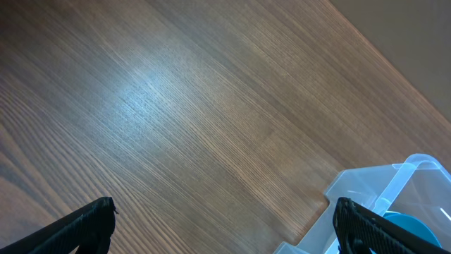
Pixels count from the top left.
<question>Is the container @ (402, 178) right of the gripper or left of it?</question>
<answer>Right, that's it.</answer>
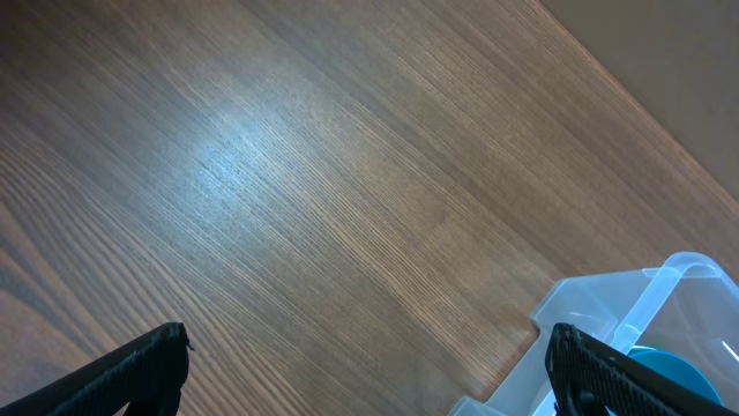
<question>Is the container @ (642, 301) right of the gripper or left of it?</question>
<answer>Right, that's it.</answer>
